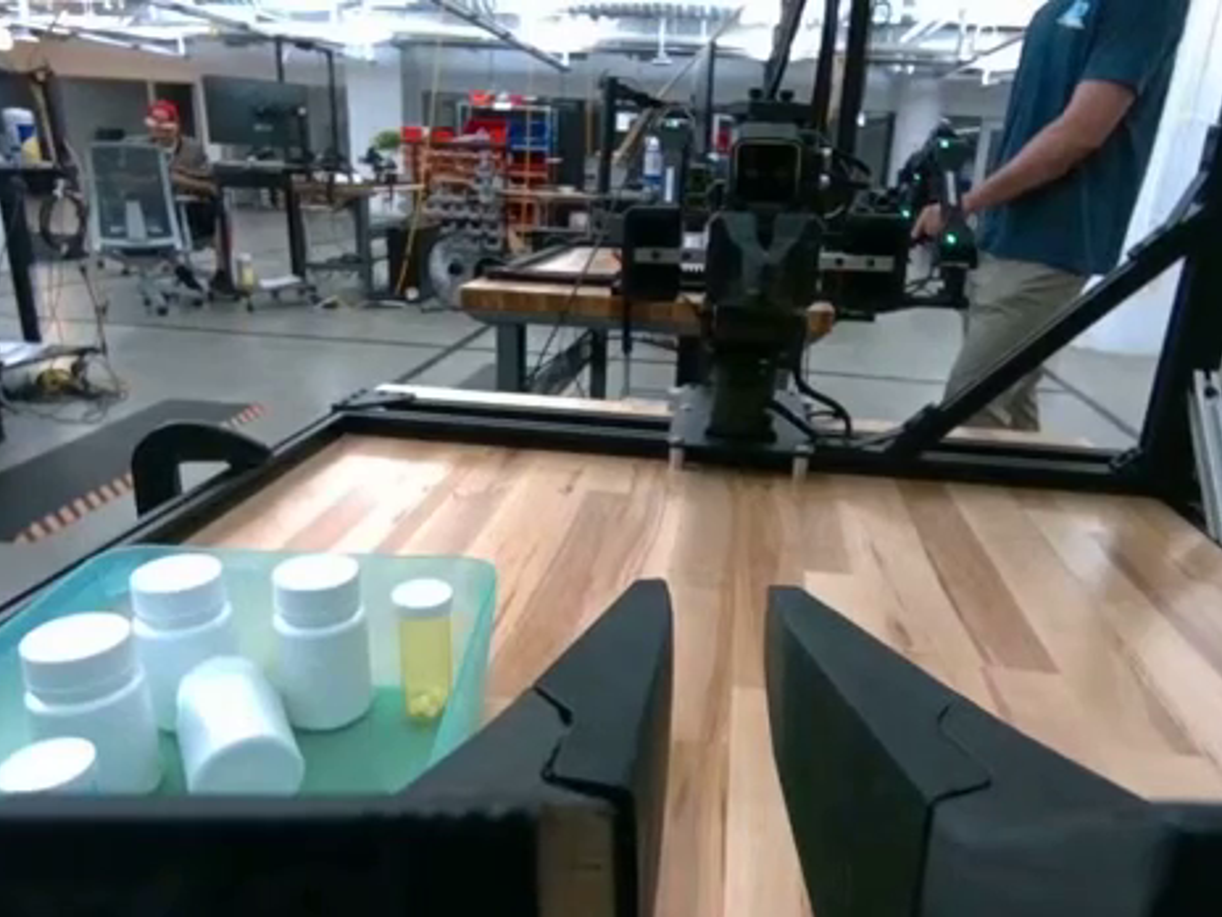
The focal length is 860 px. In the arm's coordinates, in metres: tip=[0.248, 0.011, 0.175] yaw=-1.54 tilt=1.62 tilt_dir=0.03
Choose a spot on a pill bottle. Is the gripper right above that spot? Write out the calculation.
Pill bottle: at (322, 670)
Spot straight below the gripper: below the image
Error right in the image ≈ -0.148 m
Error up in the image ≈ 0.230 m
Image right, in the arm's axes = (cos(yaw), sin(yaw)) = (cos(-1.54), sin(-1.54)) = (0.031, -1.000)
Image up, in the arm's axes = (-sin(yaw), cos(yaw)) = (1.000, 0.031)
Move = error right × image right + error up × image up = -0.148 × (0.031, -1.000) + 0.230 × (1.000, 0.031) = (0.225, 0.155) m
New position = tip + move = (0.248, 0.011) + (0.225, 0.155) = (0.473, 0.166) m
Length of the move = √(0.225² + 0.155²) = 0.273 m
Lined up (within 0.02 m)? 0.273 ≥ 0.02, so no
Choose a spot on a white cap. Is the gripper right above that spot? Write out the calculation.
White cap: at (177, 591)
Spot straight below the gripper: below the image
Error right in the image ≈ -0.205 m
Error up in the image ≈ 0.226 m
Image right, in the arm's axes = (cos(yaw), sin(yaw)) = (cos(-1.54), sin(-1.54)) = (0.031, -1.000)
Image up, in the arm's axes = (-sin(yaw), cos(yaw)) = (1.000, 0.031)
Move = error right × image right + error up × image up = -0.205 × (0.031, -1.000) + 0.226 × (1.000, 0.031) = (0.220, 0.212) m
New position = tip + move = (0.248, 0.011) + (0.220, 0.212) = (0.468, 0.223) m
Length of the move = √(0.220² + 0.212²) = 0.306 m
Lined up (within 0.02 m)? 0.306 ≥ 0.02, so no
